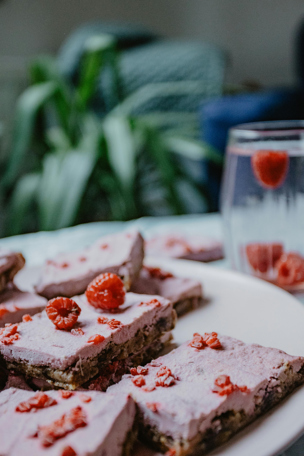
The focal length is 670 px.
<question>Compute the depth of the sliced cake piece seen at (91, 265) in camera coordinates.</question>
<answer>39.7cm</answer>
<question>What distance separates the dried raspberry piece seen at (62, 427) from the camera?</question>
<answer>27.0cm</answer>
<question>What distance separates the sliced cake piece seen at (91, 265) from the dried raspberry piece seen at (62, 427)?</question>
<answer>14.0cm</answer>
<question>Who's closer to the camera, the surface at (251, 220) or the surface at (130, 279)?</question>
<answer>The surface at (130, 279)</answer>
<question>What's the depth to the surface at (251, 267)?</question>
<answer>44.7cm</answer>
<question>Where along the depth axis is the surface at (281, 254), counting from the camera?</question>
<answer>43.7cm</answer>
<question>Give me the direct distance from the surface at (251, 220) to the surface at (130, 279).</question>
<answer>10.7cm</answer>
